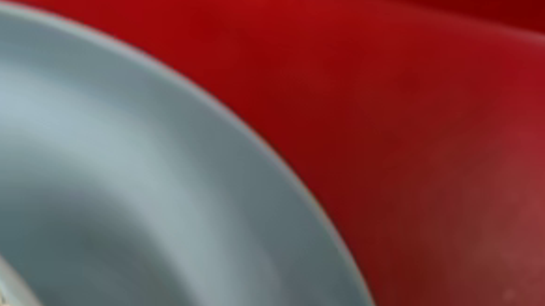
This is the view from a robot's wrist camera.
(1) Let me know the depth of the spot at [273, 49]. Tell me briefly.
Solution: Somewhere near 136 millimetres.
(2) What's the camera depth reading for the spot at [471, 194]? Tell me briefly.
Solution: Estimated at 154 millimetres.
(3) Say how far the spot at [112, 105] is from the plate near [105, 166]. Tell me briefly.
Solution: Roughly 13 millimetres in a straight line.
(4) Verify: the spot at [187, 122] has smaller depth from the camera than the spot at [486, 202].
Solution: Yes
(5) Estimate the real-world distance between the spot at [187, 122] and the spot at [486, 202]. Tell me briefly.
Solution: Just about 80 millimetres.
